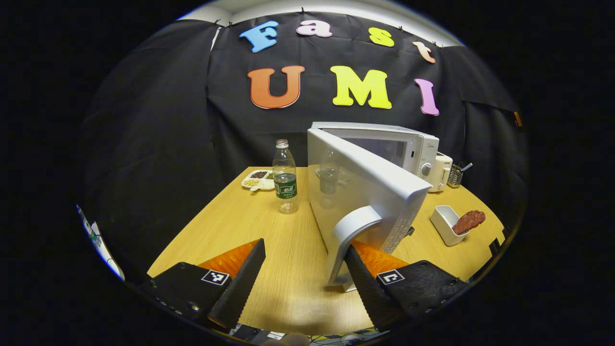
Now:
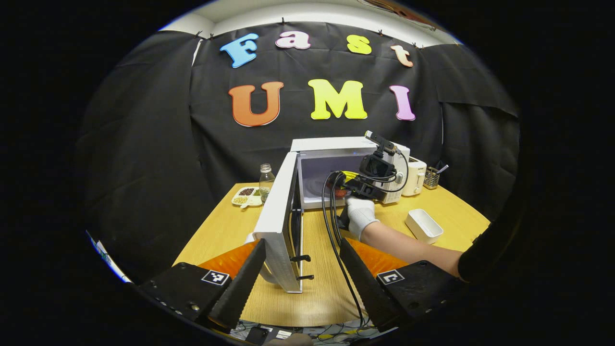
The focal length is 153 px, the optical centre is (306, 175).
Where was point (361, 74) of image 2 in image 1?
[385, 65]
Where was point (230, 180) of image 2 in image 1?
[243, 163]
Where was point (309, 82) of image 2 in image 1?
[332, 68]
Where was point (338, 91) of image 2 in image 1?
[361, 79]
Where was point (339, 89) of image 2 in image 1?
[363, 76]
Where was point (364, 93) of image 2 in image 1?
[388, 84]
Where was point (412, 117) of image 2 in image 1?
[436, 112]
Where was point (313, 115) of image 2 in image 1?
[335, 101]
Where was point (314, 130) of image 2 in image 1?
[335, 116]
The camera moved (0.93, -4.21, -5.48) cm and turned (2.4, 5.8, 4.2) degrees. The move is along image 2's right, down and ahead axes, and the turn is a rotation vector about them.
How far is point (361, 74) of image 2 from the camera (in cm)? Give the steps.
In image 1: (385, 65)
Lens distortion: too large to triangulate
Depth by eye ≈ 73.2 cm
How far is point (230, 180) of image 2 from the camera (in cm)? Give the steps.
In image 1: (243, 163)
Lens distortion: too large to triangulate
Depth by eye ≈ 84.0 cm
